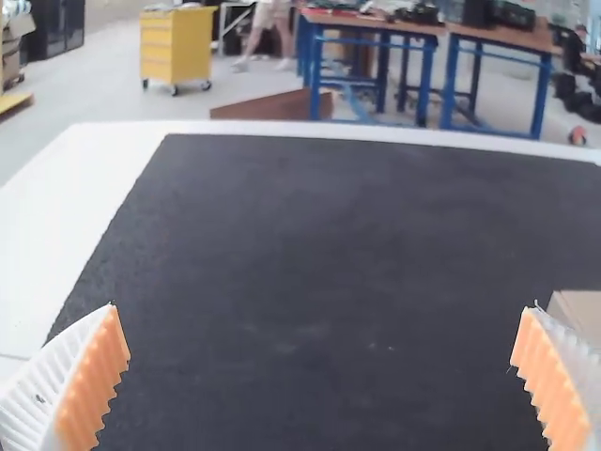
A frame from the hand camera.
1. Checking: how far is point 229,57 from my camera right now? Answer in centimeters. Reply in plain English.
Seen from the camera, point 229,57 lies at a depth of 660.7 centimeters.
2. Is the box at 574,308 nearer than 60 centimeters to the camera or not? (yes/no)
Yes.
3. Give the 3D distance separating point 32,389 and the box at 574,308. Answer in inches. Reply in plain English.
The direct distance between point 32,389 and the box at 574,308 works out to 13.9 inches.
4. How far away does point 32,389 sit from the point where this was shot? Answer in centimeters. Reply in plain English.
Point 32,389 has a depth from the camera of 9.0 centimeters.
